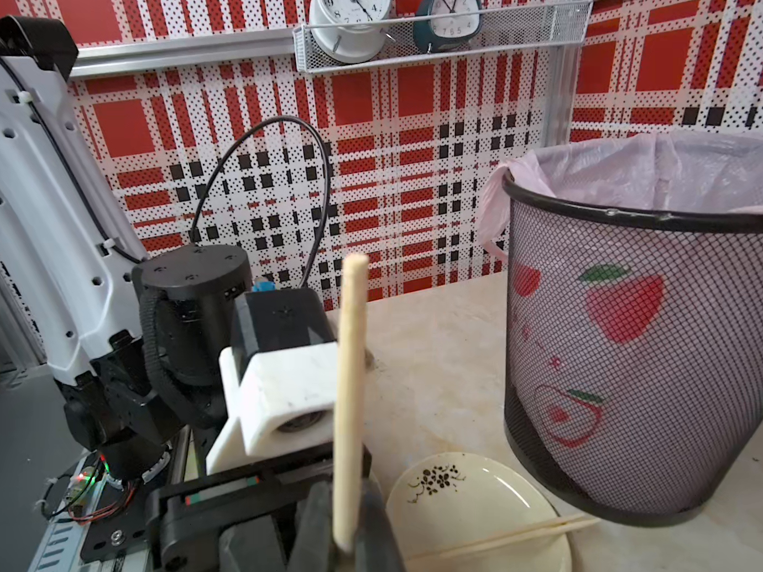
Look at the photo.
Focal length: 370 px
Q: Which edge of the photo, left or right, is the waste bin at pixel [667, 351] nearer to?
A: Right
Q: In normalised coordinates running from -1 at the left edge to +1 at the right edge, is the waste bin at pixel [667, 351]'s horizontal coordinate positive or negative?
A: Positive
